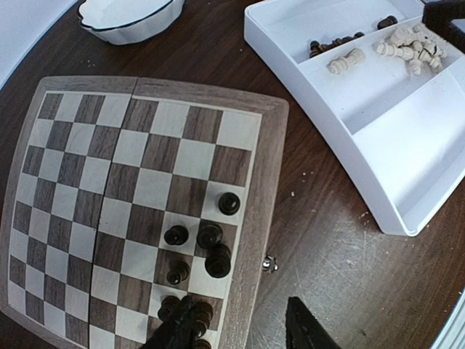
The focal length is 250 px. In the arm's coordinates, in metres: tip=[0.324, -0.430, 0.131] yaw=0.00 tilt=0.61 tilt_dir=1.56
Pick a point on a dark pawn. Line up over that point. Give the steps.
Dark pawn: at (219, 259)
Spot straight below the gripper: (240, 271)
Offset right in the picture ≈ -0.013 m
Offset up in the picture ≈ 0.016 m
Picture right, in the arm's axes = (cos(yaw), sin(yaw)) = (cos(0.00), sin(0.00)) = (1.000, 0.000)
Picture up, in the arm's axes = (-sin(yaw), cos(yaw)) = (0.000, 1.000)
Move = offset right × picture right + offset up × picture up = -0.013 × (1.000, 0.000) + 0.016 × (0.000, 1.000) = (-0.013, 0.016) m
New position = tip + move = (0.324, -0.430) + (-0.013, 0.016) = (0.311, -0.414) m
Distance to move = √((-0.013)² + 0.016²) = 0.021 m
Lined up before moving (within 0.02 m)? 0.021 ≥ 0.02, so no
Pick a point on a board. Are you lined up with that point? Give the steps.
Board: at (125, 159)
Spot straight below the gripper: (240, 271)
Offset right in the picture ≈ -0.099 m
Offset up in the picture ≈ 0.091 m
Picture right, in the arm's axes = (cos(yaw), sin(yaw)) = (cos(0.00), sin(0.00)) = (1.000, 0.000)
Picture up, in the arm's axes = (-sin(yaw), cos(yaw)) = (0.000, 1.000)
Move = offset right × picture right + offset up × picture up = -0.099 × (1.000, 0.000) + 0.091 × (0.000, 1.000) = (-0.099, 0.091) m
New position = tip + move = (0.324, -0.430) + (-0.099, 0.091) = (0.225, -0.339) m
Distance to move = √((-0.099)² + 0.091²) = 0.134 m
Lined up (within 0.02 m)? 0.134 ≥ 0.02, so no
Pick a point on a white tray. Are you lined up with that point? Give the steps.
White tray: at (391, 123)
Spot straight below the gripper: (240, 271)
Offset right in the picture ≈ 0.165 m
Offset up in the picture ≈ 0.140 m
Picture right, in the arm's axes = (cos(yaw), sin(yaw)) = (cos(0.00), sin(0.00)) = (1.000, 0.000)
Picture up, in the arm's axes = (-sin(yaw), cos(yaw)) = (0.000, 1.000)
Move = offset right × picture right + offset up × picture up = 0.165 × (1.000, 0.000) + 0.140 × (0.000, 1.000) = (0.165, 0.140) m
New position = tip + move = (0.324, -0.430) + (0.165, 0.140) = (0.489, -0.290) m
Distance to move = √(0.165² + 0.140²) = 0.216 m
Lined up (within 0.02 m)? 0.216 ≥ 0.02, so no
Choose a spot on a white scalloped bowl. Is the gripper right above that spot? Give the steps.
White scalloped bowl: at (139, 27)
Spot straight below the gripper: (240, 271)
Offset right in the picture ≈ -0.105 m
Offset up in the picture ≈ 0.232 m
Picture right, in the arm's axes = (cos(yaw), sin(yaw)) = (cos(0.00), sin(0.00)) = (1.000, 0.000)
Picture up, in the arm's axes = (-sin(yaw), cos(yaw)) = (0.000, 1.000)
Move = offset right × picture right + offset up × picture up = -0.105 × (1.000, 0.000) + 0.232 × (0.000, 1.000) = (-0.105, 0.232) m
New position = tip + move = (0.324, -0.430) + (-0.105, 0.232) = (0.219, -0.198) m
Distance to move = √((-0.105)² + 0.232²) = 0.255 m
Lined up (within 0.02 m)? 0.255 ≥ 0.02, so no
